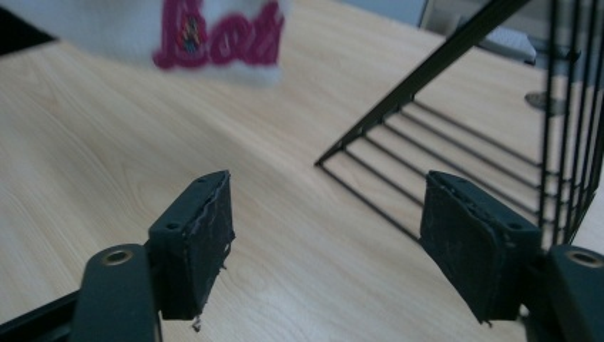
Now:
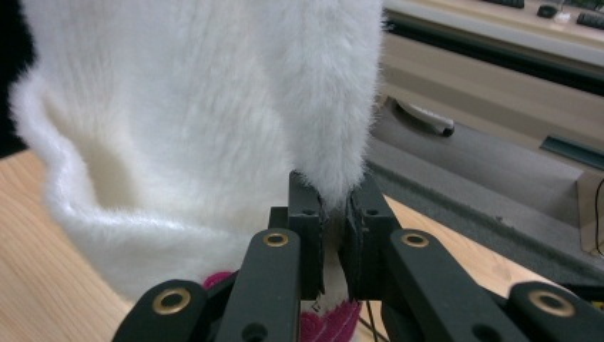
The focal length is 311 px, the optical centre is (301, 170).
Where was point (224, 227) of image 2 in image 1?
out of view
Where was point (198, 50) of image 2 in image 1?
out of view
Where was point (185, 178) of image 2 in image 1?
out of view
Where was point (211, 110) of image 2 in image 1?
out of view
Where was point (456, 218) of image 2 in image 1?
hidden
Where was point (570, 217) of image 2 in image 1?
out of view
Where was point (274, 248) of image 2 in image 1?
on the gripper
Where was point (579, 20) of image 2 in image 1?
out of view
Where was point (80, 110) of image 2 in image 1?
out of view
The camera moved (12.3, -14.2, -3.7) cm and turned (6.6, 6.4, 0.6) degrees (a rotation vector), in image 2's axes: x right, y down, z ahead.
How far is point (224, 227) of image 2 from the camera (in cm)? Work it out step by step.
Same point in image 1: out of view, so can't triangulate
Depth ≈ 15.9 cm
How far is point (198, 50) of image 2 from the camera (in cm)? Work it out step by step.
Same point in image 1: out of view, so can't triangulate
Depth ≈ 12.6 cm
